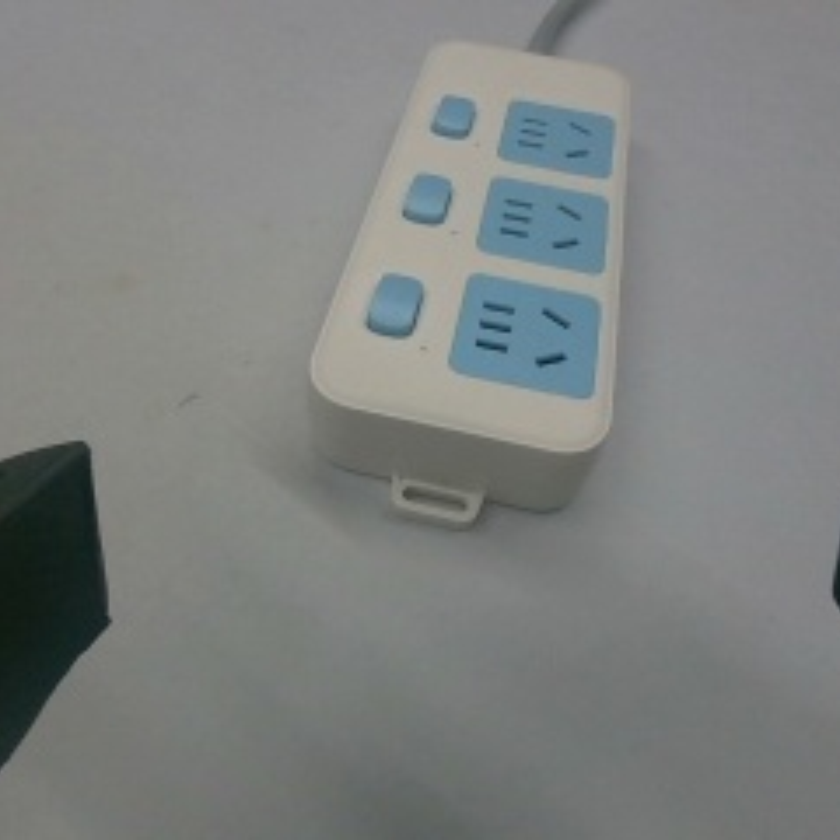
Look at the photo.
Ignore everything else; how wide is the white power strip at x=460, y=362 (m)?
0.070 meters

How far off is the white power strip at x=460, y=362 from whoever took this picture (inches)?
7.0 inches

